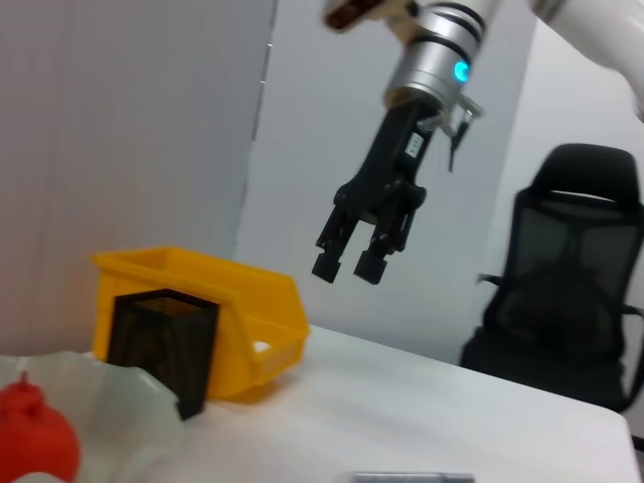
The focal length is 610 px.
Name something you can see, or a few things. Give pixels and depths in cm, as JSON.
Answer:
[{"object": "black office chair", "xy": [569, 292], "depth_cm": 223.9}]

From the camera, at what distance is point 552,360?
7.008ft

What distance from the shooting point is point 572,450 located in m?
0.67

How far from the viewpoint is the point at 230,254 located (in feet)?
3.37

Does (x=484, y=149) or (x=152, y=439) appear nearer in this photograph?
(x=152, y=439)

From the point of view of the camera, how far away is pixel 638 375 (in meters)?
1.87

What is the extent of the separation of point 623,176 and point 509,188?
0.41 meters

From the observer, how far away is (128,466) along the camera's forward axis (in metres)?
0.39

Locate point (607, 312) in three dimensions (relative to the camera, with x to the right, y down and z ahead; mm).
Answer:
(1033, 243, 2190)

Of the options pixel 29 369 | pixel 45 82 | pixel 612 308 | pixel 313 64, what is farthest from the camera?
pixel 612 308

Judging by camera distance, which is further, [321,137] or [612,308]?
[612,308]

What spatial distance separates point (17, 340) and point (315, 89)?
0.56 meters

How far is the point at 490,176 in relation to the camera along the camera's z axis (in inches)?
35.90

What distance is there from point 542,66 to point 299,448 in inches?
85.40

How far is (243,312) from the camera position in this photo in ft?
1.98

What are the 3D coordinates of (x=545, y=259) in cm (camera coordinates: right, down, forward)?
(85.3, 5.7, 228.1)

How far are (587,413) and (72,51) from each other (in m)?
0.74

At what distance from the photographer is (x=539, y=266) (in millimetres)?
2285
